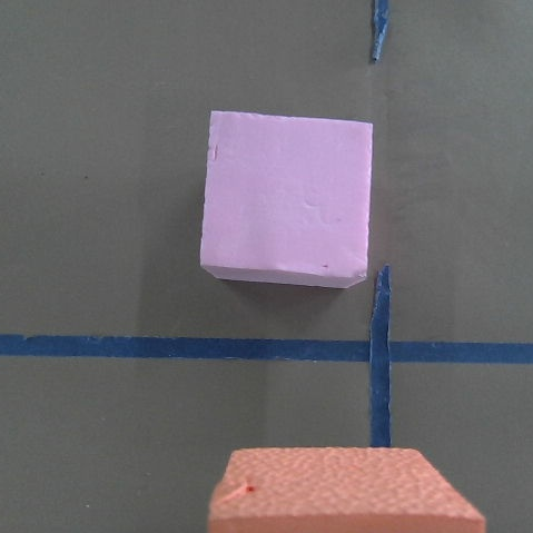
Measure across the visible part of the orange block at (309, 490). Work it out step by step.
True size ≈ 4.8 cm
Edges: (215, 490), (454, 490)
Apparent size = 454 − 215 = 239 px
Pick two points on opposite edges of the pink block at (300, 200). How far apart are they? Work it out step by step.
True size ≈ 6.1 cm
Edges: (204, 193), (369, 206)
Apparent size = √((369 − 204)² + (206 − 193)²) = 166 px
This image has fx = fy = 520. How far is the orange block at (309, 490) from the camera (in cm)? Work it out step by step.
Depth = focal length × true size ÷ apparent size = 520 × 4.8 ÷ 239 = 10.4 cm
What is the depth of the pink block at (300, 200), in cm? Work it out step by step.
Depth = focal length × true size ÷ apparent size = 520 × 6.1 ÷ 166 = 19.1 cm
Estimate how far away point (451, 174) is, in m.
0.26
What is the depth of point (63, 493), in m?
0.23
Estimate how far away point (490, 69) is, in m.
0.27
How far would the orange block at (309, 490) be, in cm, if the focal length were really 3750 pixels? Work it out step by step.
Depth = focal length × true size ÷ apparent size = 3750 × 4.8 ÷ 239 = 75.3 cm
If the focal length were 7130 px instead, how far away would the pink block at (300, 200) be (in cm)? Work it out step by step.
Depth = focal length × true size ÷ apparent size = 7130 × 6.1 ÷ 166 = 262.0 cm
